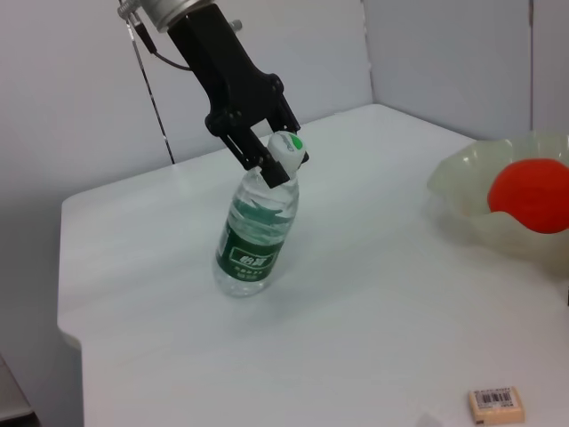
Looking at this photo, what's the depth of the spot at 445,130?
845 millimetres

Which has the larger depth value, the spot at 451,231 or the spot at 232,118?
The spot at 451,231

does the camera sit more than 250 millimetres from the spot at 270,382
Yes

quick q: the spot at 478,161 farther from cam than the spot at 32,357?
No

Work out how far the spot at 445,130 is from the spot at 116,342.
580 millimetres

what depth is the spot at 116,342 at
523 millimetres

